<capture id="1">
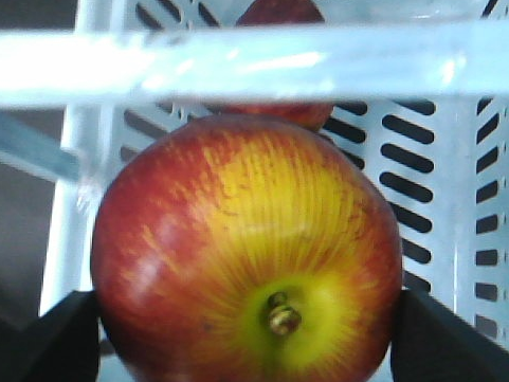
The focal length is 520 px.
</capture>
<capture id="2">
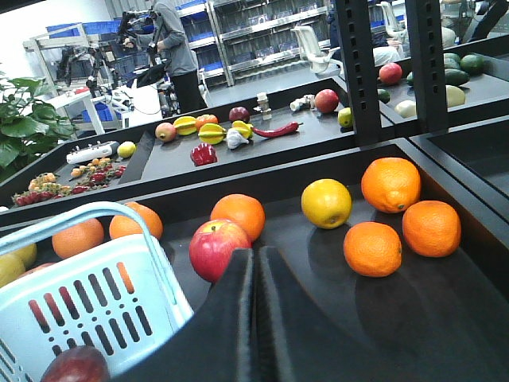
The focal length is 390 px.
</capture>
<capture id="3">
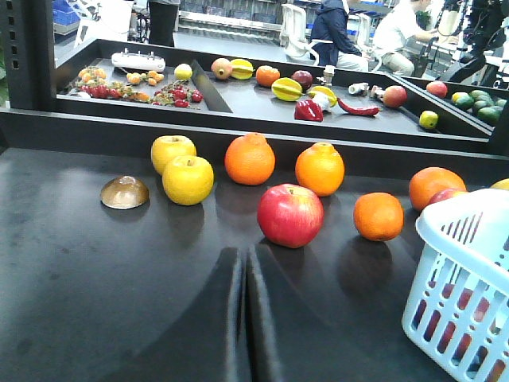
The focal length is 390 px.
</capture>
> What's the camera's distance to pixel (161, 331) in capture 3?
Approximately 41.1 cm.
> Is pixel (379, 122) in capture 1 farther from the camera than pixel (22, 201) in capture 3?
No.
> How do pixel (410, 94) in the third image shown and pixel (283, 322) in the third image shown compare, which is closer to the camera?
Pixel (283, 322) in the third image shown.
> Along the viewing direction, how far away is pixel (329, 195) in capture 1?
Approximately 10.4 cm.
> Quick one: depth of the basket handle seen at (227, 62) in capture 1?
Approximately 10.8 cm.
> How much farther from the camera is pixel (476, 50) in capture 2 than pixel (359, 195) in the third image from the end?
133.6 cm.
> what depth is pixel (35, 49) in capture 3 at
Approximately 72.7 cm.
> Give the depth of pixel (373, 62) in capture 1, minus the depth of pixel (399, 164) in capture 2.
-55.2 cm.
